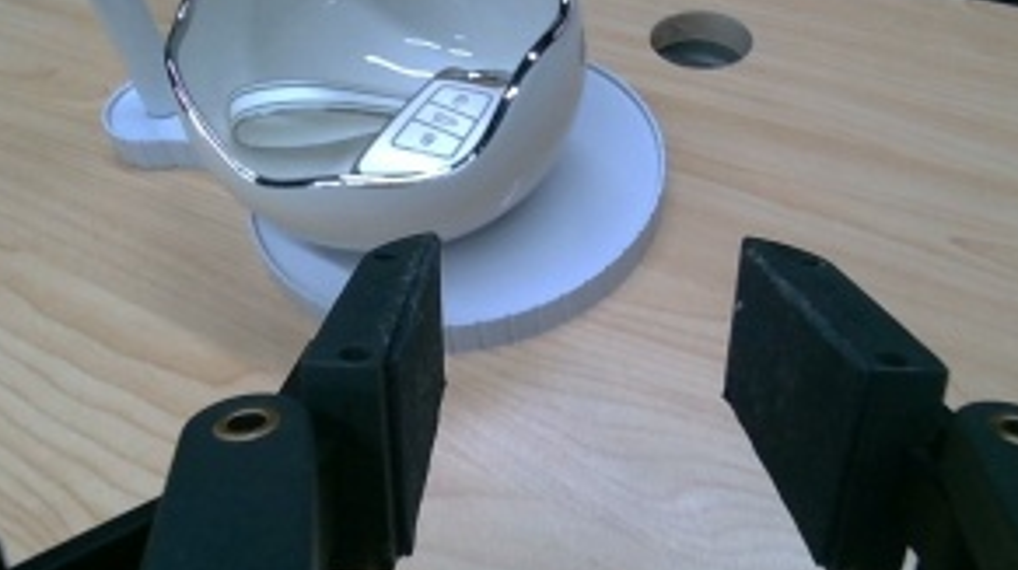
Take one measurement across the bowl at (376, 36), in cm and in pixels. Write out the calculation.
Real size ≈ 13.1 cm
Opposite edges: (166, 55), (582, 55)
Size in the image = 582 - 166 = 416 px
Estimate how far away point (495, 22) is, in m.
0.283
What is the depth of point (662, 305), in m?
0.272
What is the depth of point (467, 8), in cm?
28.7
